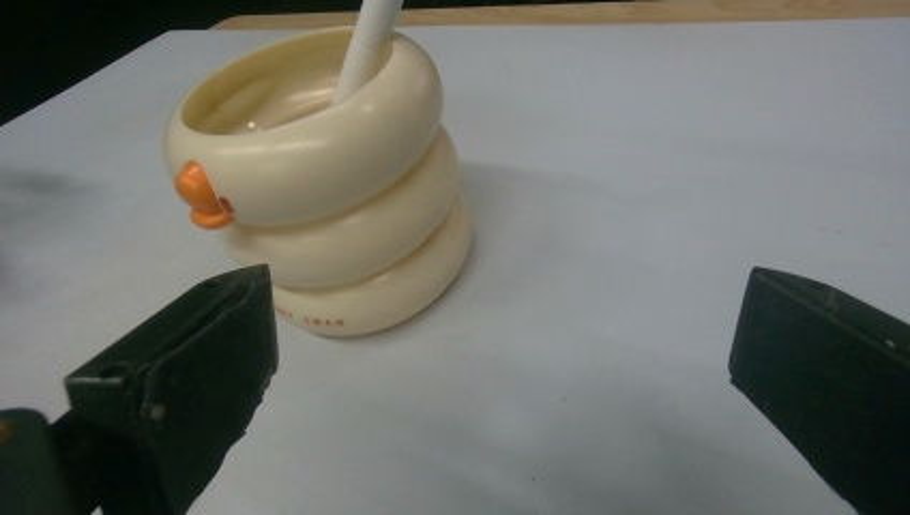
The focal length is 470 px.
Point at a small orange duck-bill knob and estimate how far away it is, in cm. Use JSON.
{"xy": [213, 211], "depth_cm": 14.5}
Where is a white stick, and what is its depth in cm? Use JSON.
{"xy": [353, 71], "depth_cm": 16.5}
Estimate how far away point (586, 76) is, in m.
0.322
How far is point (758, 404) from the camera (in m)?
0.081
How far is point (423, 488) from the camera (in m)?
0.157
